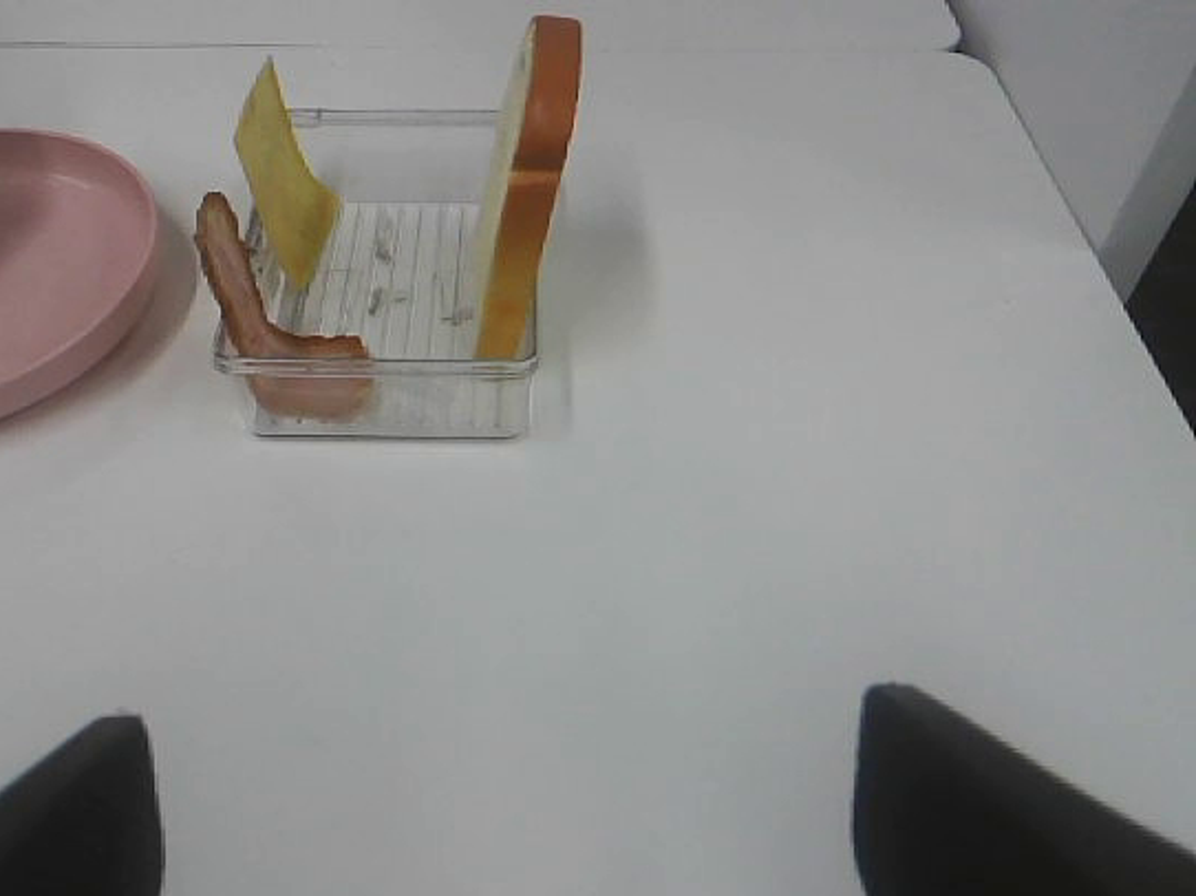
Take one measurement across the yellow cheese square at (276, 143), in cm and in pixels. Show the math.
True size: about 9.2 cm
Endpoints: (254, 79), (318, 262)
Size in the image = sqrt((318 - 254)^2 + (262 - 79)^2) = 194 px
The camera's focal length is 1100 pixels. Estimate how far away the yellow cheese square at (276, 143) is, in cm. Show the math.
Depth = focal length * true size / size in the image = 1100 * 9.2 / 194 = 52.2 cm
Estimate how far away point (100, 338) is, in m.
0.49
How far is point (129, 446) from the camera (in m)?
0.48
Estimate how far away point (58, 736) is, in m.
0.39
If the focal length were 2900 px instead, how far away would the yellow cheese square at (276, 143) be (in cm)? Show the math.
Depth = focal length * true size / size in the image = 2900 * 9.2 / 194 = 137.5 cm
